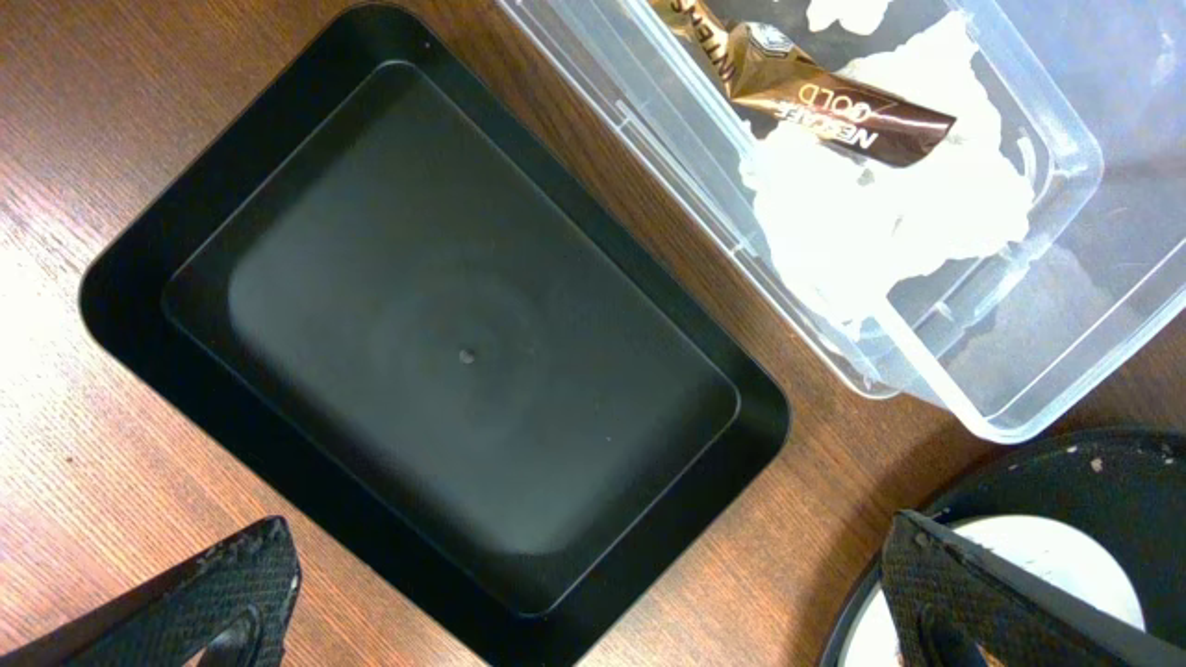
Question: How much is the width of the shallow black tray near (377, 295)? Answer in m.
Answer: Roughly 0.194 m.

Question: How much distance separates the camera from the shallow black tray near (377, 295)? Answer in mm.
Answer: Roughly 291 mm.

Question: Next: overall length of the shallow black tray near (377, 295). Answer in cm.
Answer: Roughly 27.6 cm.

